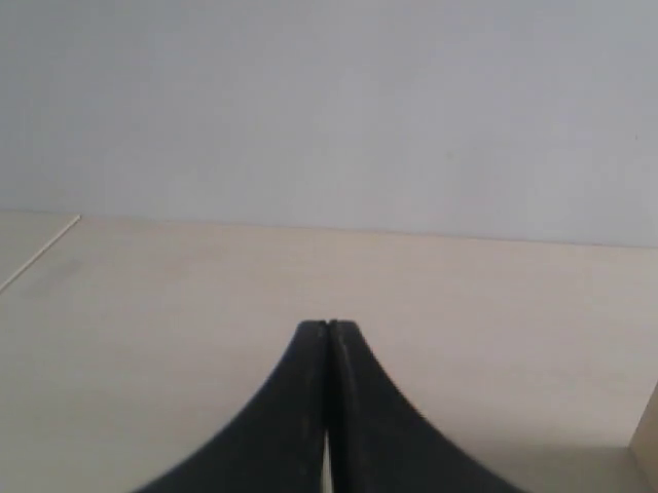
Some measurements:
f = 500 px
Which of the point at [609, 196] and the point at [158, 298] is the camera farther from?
The point at [609, 196]

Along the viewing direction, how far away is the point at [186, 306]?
Approximately 551 millimetres

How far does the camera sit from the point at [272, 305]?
Approximately 558 millimetres

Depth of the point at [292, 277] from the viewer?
Approximately 611 millimetres

